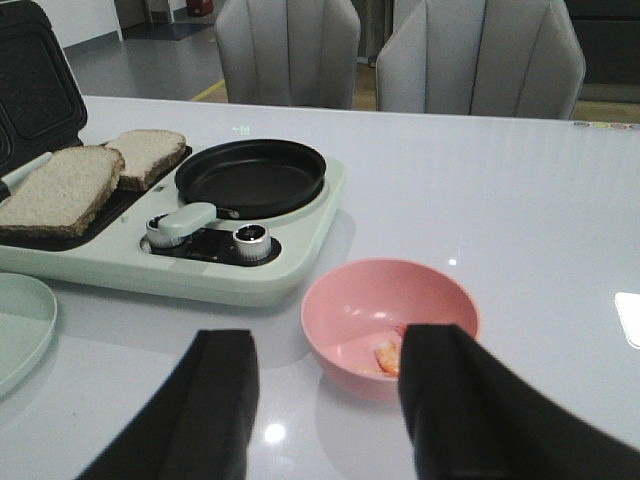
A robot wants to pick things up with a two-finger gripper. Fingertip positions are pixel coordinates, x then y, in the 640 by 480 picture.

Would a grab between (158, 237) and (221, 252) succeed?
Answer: Yes

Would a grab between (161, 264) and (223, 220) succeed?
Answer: Yes

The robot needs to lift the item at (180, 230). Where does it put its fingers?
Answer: [[155, 266], [224, 217]]

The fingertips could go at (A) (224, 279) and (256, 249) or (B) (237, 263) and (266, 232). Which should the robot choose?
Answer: B

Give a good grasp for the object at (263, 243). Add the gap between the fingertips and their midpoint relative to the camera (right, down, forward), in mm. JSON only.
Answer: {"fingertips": [[223, 251], [283, 243]], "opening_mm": 53, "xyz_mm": [-57, 17, 436]}

